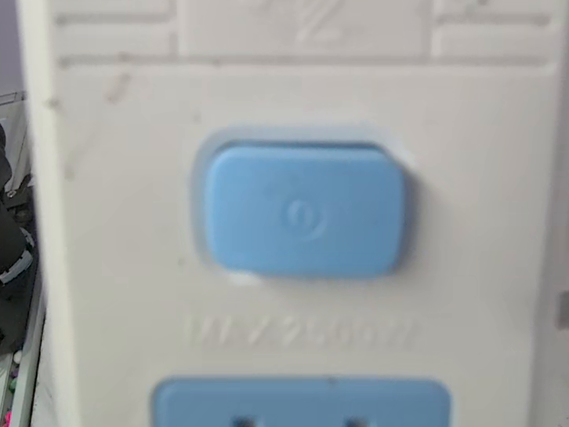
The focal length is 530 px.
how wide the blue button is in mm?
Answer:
13 mm
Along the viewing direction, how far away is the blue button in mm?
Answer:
54 mm
